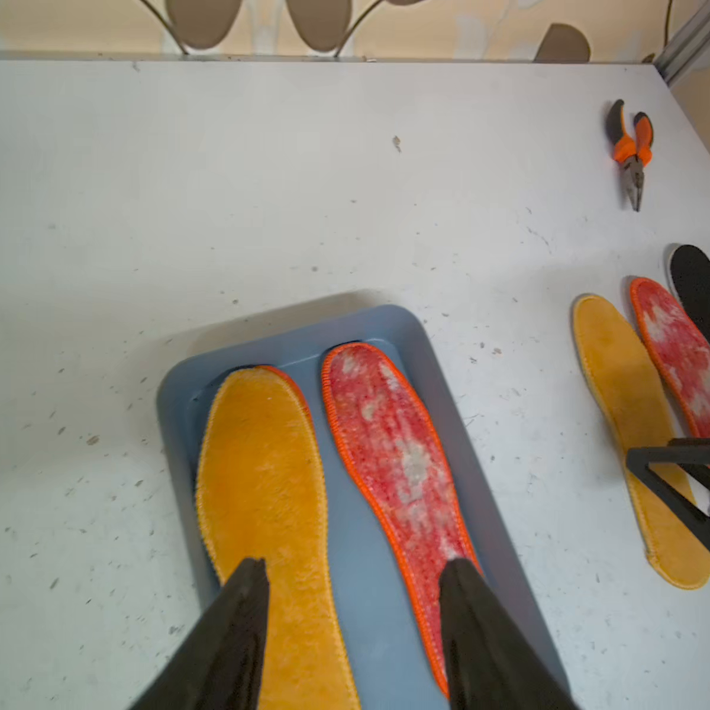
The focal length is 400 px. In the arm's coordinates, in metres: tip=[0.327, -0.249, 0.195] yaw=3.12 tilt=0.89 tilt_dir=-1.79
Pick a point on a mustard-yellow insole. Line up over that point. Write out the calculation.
Mustard-yellow insole: at (623, 378)
Going straight down, the gripper lands at: (291, 549)
Offset right in the image ≈ 0.289 m
Offset up in the image ≈ 0.128 m
Image right, in the arm's axes = (cos(yaw), sin(yaw)) = (cos(3.12), sin(3.12)) = (-1.000, 0.022)
Image up, in the arm's axes = (-sin(yaw), cos(yaw)) = (-0.022, -1.000)
Move = offset right * image right + offset up * image up = 0.289 * (-1.000, 0.022) + 0.128 * (-0.022, -1.000) = (-0.292, -0.122) m
Target = tip + move = (0.327, -0.249) + (-0.292, -0.122) = (0.035, -0.371) m
Length of the move = sqrt((-0.292)^2 + (-0.122)^2) = 0.316 m
Lined up before moving (within 0.02 m)? 0.316 >= 0.02, so no
